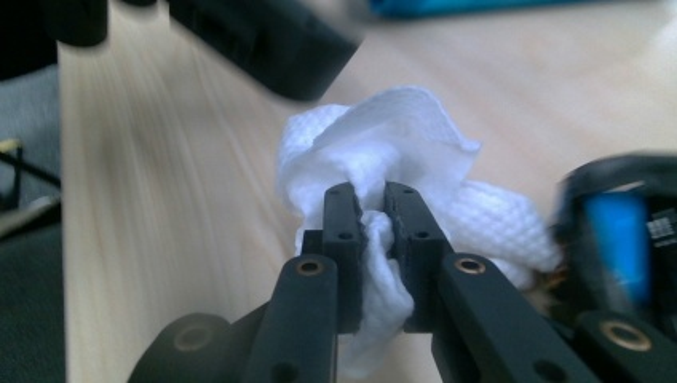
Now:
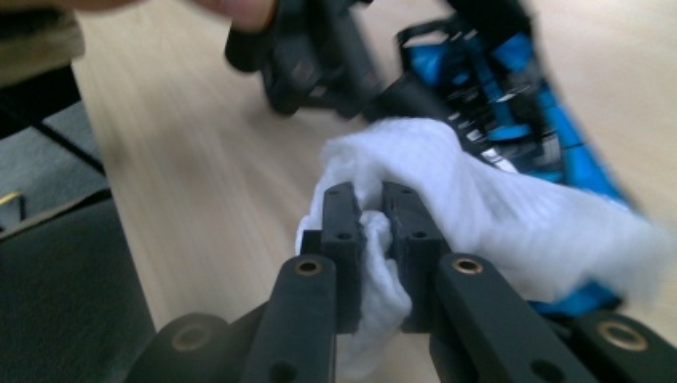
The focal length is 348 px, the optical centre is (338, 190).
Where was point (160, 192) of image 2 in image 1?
[135, 332]
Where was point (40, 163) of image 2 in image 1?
[44, 112]
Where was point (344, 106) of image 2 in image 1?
moved
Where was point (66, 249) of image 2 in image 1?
[18, 301]
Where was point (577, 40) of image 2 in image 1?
out of view
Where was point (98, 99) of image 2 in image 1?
[80, 124]
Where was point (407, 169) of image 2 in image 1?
moved
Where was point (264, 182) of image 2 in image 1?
hidden
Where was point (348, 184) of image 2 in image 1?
moved
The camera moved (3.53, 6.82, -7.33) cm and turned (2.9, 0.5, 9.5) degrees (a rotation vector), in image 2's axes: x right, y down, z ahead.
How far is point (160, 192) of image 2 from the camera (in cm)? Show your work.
Same point in image 1: (135, 332)
Lens distortion: small
Corrected for the turn = (135, 332) rotated by (-2.9, -0.5, -9.5) degrees = (154, 387)
Shift in y = 387 - 192 = 195 px
Pixels from centre = 387 - 190 = 197 px
Depth = (focal length × move down - pixels from centre × move ahead) / shift = (348 × 6.82 - 197 × (-7.33)) / 195 = (2373.36 - (-1444.01)) / 195 = 3817.37 / 195 = 19.6 cm
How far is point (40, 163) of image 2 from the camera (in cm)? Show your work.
Same point in image 1: (44, 112)
Lens distortion: small
Corrected for the turn = (44, 112) rotated by (-2.9, -0.5, -9.5) degrees = (33, 179)
Shift in y = 179 - 163 = 16 px
Pixels from centre = 179 - 190 = -11 px
Depth = (focal length × move down - pixels from centre × move ahead) / shift = (348 × 6.82 - (-11) × (-7.33)) / 16 = (2373.36 - 80.63) / 16 = 2292.73 / 16 = 143.3 cm
